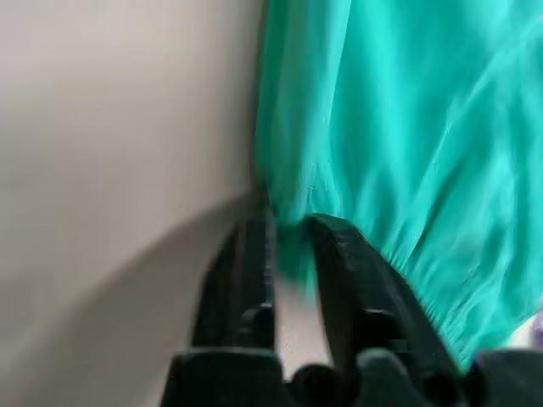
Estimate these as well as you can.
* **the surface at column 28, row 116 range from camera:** 2.9 inches
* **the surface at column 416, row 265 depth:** 5.3 inches
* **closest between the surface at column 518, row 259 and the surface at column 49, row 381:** The surface at column 49, row 381
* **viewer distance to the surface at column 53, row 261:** 3.3 inches
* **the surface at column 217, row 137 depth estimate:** 4.0 inches
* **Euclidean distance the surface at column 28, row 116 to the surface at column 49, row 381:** 2.7 inches
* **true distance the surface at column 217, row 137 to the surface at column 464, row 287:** 5.0 inches
